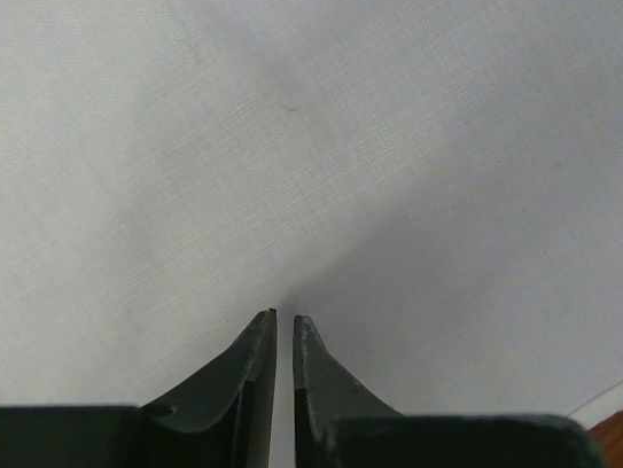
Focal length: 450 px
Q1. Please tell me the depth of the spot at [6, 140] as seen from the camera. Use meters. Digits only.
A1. 0.162

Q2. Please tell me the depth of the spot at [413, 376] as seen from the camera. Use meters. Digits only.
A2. 0.161

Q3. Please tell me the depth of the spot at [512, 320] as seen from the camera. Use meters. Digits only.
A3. 0.160

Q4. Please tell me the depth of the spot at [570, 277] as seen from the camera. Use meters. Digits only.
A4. 0.159

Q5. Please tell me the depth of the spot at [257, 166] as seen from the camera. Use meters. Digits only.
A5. 0.161

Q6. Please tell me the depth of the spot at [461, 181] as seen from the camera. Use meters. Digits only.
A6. 0.159

